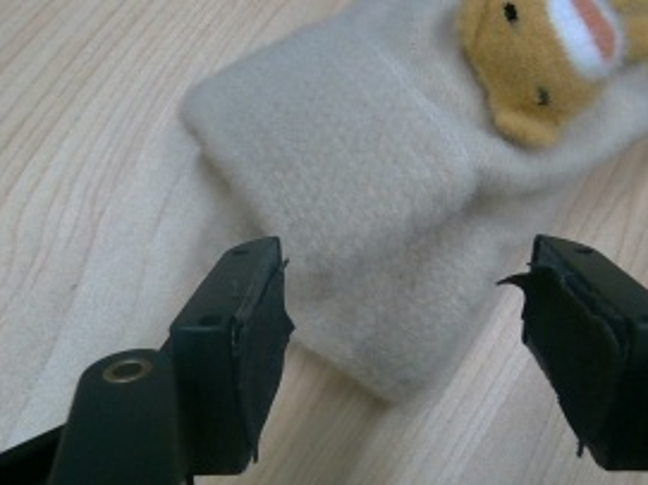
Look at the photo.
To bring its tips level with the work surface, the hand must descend 48 millimeters.
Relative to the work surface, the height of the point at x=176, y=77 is 0 millimeters.
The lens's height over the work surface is 148 millimeters.
